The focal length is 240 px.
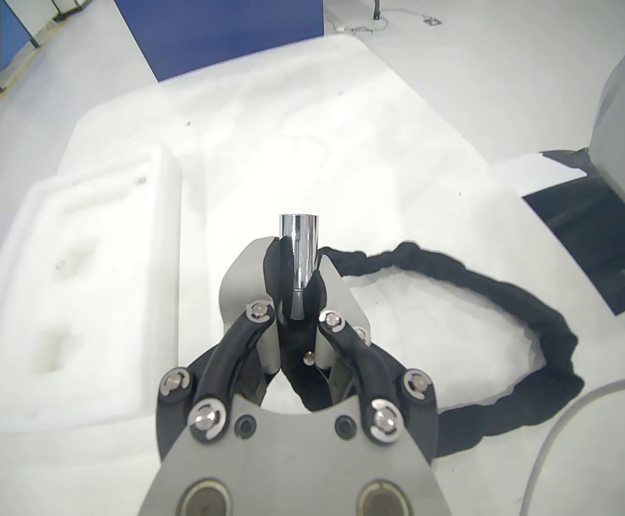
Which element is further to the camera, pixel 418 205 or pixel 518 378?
pixel 418 205

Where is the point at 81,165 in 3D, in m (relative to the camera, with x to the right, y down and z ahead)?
(-0.363, -0.163, 0.368)

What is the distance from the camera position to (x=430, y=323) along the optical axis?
196 mm

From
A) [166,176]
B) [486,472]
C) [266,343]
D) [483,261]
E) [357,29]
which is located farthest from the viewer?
[357,29]

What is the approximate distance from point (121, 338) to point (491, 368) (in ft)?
0.98

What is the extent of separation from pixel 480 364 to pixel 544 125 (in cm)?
173.5

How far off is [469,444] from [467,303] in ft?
0.35

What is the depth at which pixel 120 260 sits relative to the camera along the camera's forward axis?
9.03 inches

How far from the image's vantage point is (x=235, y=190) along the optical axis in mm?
297

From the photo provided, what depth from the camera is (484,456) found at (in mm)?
148

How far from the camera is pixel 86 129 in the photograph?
16.53 inches

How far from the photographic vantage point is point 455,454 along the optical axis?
0.499 ft

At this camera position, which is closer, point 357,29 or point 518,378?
point 518,378

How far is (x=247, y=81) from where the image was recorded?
422 millimetres

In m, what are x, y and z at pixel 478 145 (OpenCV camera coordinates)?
(0.899, -0.585, 1.118)

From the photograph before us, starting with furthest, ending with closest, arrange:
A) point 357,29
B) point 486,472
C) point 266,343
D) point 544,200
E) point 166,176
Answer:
point 357,29 → point 544,200 → point 166,176 → point 486,472 → point 266,343

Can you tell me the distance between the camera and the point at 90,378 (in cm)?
17.7

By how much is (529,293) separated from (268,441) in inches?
8.68

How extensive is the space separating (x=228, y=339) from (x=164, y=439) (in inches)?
1.24

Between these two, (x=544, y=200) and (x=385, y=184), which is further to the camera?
(x=544, y=200)

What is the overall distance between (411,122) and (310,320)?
33.8cm

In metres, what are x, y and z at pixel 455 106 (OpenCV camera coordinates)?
(0.888, -0.887, 1.266)

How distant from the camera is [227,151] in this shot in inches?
13.17
